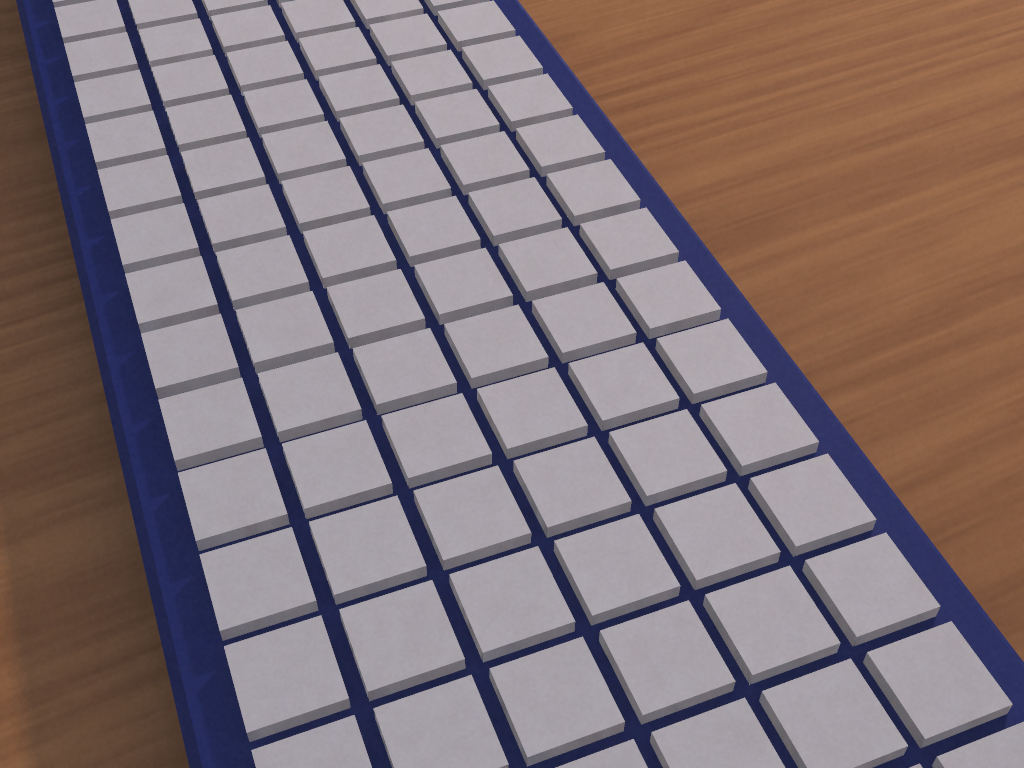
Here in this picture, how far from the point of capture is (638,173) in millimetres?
285

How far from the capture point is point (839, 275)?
11.13 inches

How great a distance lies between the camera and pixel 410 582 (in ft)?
0.681

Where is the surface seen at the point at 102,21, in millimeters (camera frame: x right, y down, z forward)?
(-108, -95, 324)

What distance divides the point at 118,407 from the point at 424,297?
0.065 m

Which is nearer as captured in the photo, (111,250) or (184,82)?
(111,250)

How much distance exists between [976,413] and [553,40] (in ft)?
0.542

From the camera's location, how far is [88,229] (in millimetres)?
270

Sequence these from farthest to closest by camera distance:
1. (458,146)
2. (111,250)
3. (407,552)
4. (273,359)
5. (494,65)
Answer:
(494,65) > (458,146) > (111,250) > (273,359) > (407,552)

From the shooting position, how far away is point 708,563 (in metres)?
0.207

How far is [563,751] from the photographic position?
0.186 m

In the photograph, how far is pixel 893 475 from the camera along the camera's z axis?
0.242 m

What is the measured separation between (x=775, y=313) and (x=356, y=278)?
9.3 cm

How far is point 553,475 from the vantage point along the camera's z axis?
22.0 centimetres

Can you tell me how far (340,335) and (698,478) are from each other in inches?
3.08

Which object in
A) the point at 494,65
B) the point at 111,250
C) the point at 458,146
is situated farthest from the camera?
the point at 494,65

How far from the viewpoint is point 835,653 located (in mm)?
199

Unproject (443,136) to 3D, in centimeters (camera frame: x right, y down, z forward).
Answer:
(-1.6, -5.8, 29.0)

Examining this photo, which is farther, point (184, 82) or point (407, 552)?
point (184, 82)

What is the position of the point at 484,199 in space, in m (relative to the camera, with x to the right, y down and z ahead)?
(-0.006, -0.041, 0.274)

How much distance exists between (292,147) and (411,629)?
134 millimetres

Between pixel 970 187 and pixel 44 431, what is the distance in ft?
0.734
